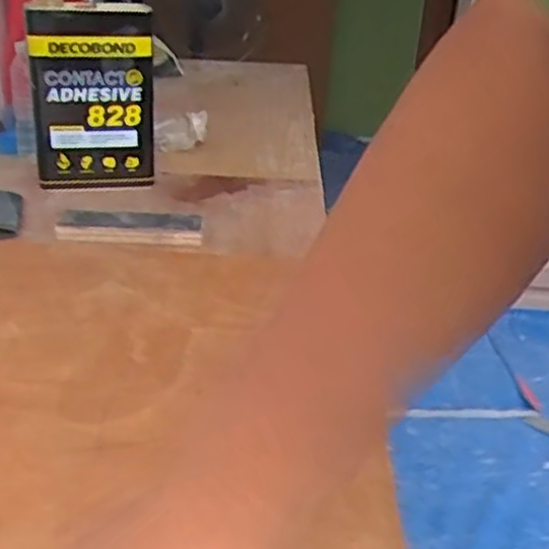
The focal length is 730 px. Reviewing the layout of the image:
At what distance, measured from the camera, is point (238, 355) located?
604 mm

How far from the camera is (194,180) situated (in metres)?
1.14

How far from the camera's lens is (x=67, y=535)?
421 millimetres

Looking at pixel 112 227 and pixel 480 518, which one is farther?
pixel 480 518

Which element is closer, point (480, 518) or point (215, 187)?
point (215, 187)

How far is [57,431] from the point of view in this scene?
1.694 ft

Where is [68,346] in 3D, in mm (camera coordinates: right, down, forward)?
(-177, 62, 620)

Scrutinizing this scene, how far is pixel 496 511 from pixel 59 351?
1.05m

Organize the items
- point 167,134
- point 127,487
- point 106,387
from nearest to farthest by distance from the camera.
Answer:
point 127,487 → point 106,387 → point 167,134

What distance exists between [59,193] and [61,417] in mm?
568

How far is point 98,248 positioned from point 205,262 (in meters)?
0.13

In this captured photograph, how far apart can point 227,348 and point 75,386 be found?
13.0 cm

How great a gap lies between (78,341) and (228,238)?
330 mm

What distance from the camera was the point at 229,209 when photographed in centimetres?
101.2

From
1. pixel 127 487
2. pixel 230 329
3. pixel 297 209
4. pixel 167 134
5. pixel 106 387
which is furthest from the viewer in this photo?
pixel 167 134

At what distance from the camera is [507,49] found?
29.3cm

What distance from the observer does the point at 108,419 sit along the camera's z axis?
53.1 cm

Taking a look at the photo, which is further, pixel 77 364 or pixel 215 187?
pixel 215 187

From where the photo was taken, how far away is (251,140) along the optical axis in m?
1.39

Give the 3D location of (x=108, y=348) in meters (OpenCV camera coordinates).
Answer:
(-0.143, 0.064, 0.621)

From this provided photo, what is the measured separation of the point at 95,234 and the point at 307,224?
265 millimetres

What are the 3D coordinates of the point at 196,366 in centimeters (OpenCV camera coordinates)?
(-6.4, 7.6, 59.2)

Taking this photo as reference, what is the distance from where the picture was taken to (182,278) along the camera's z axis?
2.512 ft
